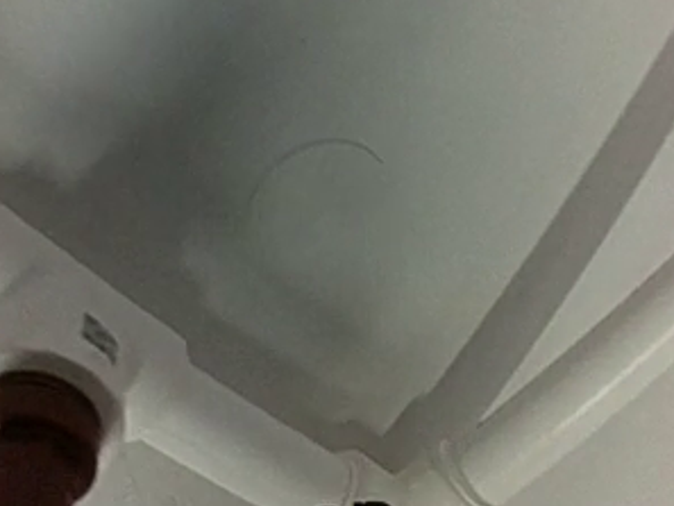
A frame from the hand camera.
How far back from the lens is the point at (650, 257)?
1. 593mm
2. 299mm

2

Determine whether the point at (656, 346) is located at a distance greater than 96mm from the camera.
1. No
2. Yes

2

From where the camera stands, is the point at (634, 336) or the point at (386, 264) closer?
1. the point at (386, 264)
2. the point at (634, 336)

2

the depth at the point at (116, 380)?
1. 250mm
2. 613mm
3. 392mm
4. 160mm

4

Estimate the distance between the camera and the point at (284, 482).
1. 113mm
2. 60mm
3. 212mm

3

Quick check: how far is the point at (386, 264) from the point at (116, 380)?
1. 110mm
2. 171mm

1

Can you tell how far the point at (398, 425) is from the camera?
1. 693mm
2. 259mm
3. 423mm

2

